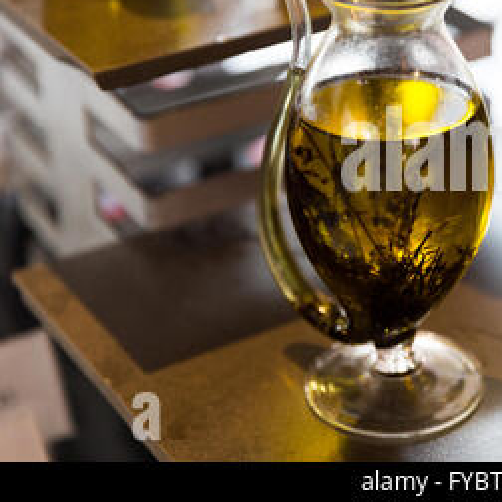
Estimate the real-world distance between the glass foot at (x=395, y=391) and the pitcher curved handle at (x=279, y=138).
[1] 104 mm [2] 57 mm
1
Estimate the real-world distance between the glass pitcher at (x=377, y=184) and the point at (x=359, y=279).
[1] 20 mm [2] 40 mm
2
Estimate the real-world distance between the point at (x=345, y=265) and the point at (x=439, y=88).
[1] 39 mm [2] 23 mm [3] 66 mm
3
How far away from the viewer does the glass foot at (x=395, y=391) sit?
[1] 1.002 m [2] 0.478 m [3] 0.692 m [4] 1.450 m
3
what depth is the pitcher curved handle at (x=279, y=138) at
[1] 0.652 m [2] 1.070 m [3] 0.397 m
1
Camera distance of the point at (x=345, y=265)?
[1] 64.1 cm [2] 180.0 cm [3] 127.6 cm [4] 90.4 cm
1
